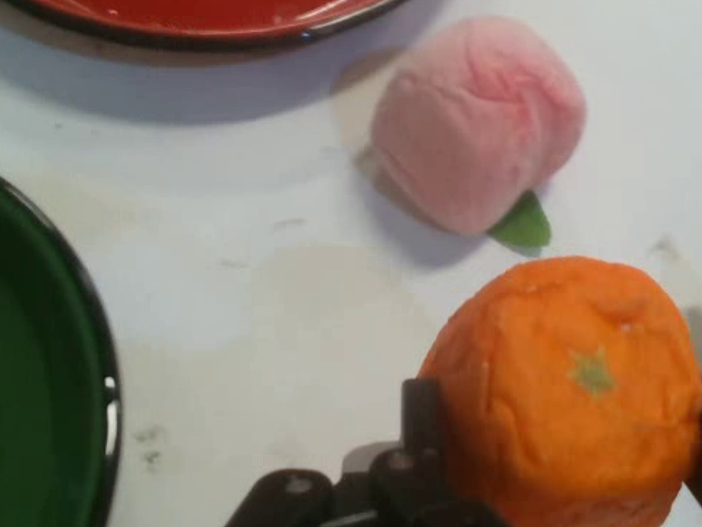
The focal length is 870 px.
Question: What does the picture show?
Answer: A dark gripper is beside an orange fruit-like object on a white surface, with a pink peach-like object, a red dish and a green dish nearby.

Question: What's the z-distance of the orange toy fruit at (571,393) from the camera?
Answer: Looks like 15.0cm.

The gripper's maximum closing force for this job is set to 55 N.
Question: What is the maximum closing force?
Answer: The maximum closing force is 55 N.

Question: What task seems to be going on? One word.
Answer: Grasping

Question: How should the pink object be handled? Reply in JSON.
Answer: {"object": "pink object", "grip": "gentle", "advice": "Close slowly around its sides and avoid squeezing hard."}

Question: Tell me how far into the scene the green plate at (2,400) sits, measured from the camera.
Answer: The green plate at (2,400) sits about 26.2cm away.

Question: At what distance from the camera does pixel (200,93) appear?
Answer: About 33.8cm.

